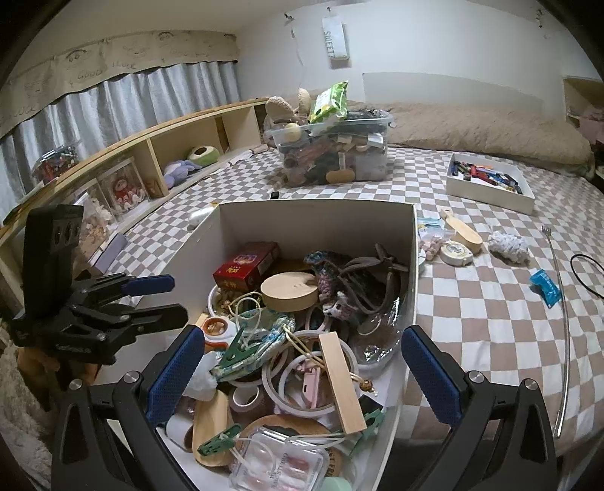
Question: The white box at 317,223 and pixel 340,327: distance (mm)? Number only.
Answer: 128

Question: Which is the closer of the two, pixel 162,216 or the white box at 317,223?
Answer: white box at 317,223

Question: Guess how far the bed at 490,321 is from the lens. I need it in mm. Number only.
Answer: 218

Question: What distance is pixel 327,65 from the camera at (mm)? Number only.
Answer: 1066

